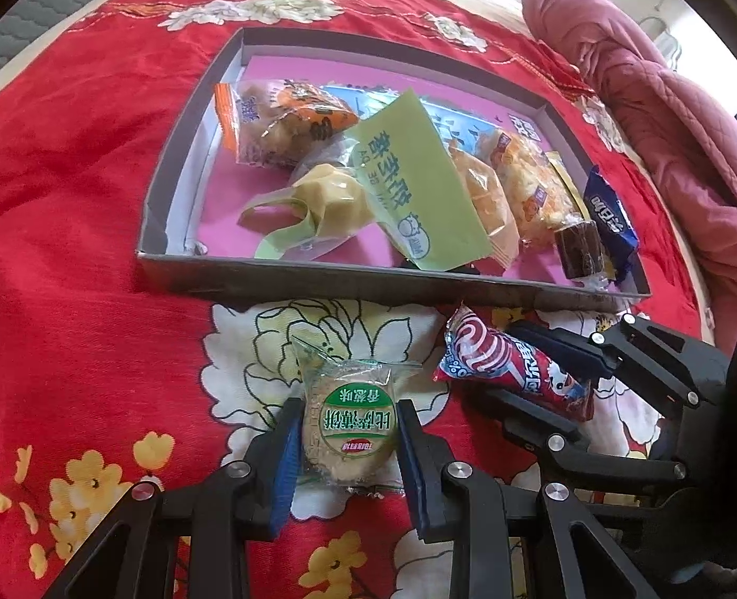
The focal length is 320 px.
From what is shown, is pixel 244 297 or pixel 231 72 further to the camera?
pixel 231 72

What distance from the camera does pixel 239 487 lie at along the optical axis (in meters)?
0.065

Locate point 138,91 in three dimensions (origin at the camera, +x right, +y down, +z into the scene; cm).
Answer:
(-15.4, -14.9, 14.7)

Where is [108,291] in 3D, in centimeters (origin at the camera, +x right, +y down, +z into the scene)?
(-11.0, -0.6, 10.6)

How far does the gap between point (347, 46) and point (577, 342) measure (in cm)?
26.8

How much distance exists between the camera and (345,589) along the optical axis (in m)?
0.085

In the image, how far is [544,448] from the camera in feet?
0.341

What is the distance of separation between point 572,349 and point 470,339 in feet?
0.191

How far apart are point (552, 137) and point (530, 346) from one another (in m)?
0.249

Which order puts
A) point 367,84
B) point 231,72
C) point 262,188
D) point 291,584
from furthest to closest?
point 367,84
point 231,72
point 262,188
point 291,584

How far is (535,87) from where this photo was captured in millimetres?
311

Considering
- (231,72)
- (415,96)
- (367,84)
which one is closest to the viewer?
(415,96)

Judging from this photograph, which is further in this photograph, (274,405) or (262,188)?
(262,188)

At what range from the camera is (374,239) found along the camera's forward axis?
0.152m

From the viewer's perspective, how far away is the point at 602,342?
12.9cm

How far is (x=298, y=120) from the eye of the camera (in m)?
0.121

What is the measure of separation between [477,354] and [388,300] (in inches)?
1.69

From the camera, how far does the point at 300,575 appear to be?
84 millimetres

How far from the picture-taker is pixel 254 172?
0.483ft

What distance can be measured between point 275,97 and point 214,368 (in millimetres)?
122

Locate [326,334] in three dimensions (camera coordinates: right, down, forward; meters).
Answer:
(-0.016, 0.014, 0.126)

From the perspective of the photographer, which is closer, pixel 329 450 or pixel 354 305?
pixel 329 450

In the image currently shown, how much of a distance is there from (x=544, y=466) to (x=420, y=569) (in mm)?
65
